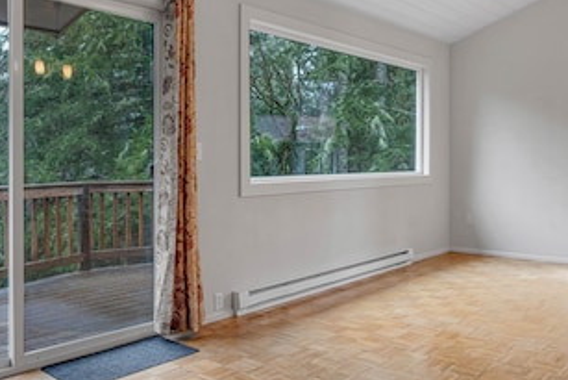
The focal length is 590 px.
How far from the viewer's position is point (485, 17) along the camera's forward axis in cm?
564

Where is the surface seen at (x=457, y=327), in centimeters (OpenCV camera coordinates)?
(109, 84, 370)

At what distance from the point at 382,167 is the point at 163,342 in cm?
275

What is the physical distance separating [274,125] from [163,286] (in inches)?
56.5

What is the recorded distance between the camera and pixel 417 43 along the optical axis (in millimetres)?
5688

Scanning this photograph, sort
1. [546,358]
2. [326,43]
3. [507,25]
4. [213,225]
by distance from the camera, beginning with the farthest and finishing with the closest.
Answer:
[507,25] > [326,43] > [213,225] > [546,358]

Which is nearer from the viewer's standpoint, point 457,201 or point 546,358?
point 546,358

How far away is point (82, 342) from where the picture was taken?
3366 millimetres

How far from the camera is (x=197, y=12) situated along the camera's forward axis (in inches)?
143

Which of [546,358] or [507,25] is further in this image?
[507,25]

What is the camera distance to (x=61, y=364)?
3.23m

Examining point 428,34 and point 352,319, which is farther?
point 428,34

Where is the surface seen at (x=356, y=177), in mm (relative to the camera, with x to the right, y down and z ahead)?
(636, -122, 5087)

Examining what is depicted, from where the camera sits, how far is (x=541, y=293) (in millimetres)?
4454

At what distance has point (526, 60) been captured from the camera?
5.63m

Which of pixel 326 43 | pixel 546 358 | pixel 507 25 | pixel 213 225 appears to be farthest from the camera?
pixel 507 25

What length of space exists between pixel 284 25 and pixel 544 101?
2.90m

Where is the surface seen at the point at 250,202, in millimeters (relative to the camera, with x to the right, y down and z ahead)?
(-210, 75, 4092)

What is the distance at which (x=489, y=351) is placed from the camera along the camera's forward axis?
3.26 meters

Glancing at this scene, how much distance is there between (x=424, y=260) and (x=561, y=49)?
2.45 m

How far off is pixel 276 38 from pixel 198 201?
4.59 ft

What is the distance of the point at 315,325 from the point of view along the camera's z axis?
12.6 ft

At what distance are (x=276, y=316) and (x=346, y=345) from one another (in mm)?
753
